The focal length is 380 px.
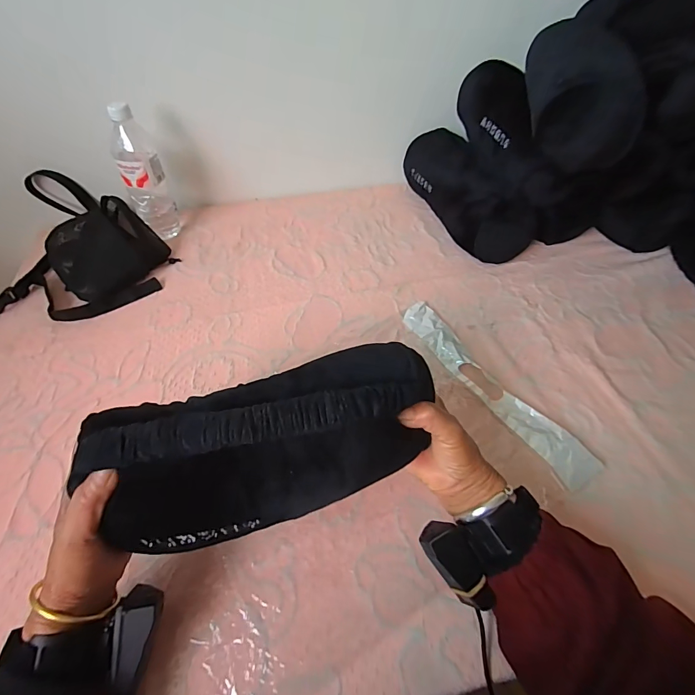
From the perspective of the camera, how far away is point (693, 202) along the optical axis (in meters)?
0.63

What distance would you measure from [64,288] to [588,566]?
2.476ft

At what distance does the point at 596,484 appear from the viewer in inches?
17.11

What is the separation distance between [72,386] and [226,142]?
54.6cm

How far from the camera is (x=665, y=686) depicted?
274mm

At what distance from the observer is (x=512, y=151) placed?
58.5cm

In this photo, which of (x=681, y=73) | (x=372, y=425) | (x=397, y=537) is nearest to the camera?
(x=372, y=425)

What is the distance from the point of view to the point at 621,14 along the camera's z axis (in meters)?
0.48

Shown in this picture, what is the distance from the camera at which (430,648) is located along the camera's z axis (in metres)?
0.35

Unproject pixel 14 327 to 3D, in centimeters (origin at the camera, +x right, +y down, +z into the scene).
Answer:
(-51.2, -3.2, 54.8)

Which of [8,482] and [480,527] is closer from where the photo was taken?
[480,527]

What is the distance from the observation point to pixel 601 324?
585 millimetres

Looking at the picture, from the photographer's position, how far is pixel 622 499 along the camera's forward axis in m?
0.43

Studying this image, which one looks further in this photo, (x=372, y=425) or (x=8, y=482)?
(x=8, y=482)

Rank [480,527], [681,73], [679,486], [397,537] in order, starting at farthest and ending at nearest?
1. [681,73]
2. [679,486]
3. [397,537]
4. [480,527]

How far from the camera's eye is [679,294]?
62.5cm

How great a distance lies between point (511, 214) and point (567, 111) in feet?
0.59

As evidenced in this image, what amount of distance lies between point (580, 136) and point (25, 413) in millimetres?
765

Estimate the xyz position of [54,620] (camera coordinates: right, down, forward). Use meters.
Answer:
(-0.209, 0.192, 0.269)

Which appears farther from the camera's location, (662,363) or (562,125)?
(662,363)

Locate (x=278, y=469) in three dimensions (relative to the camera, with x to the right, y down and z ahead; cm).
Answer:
(-4.7, 8.1, 25.8)

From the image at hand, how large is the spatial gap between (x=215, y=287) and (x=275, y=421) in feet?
1.41

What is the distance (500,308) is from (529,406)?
17.1 centimetres
